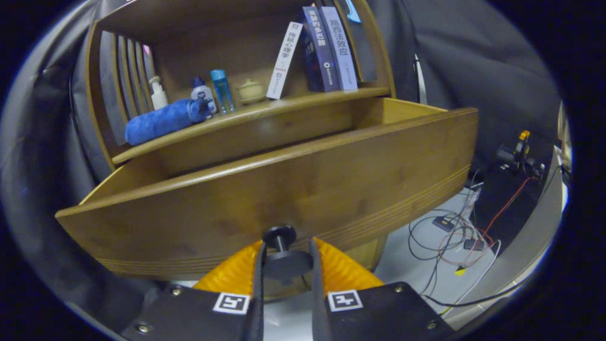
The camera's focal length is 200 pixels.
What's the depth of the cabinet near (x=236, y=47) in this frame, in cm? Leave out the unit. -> 47.5
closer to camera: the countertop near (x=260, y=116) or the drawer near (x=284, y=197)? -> drawer
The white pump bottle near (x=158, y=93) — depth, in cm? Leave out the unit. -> 38.6
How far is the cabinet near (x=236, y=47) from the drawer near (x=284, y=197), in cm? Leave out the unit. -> 60.7
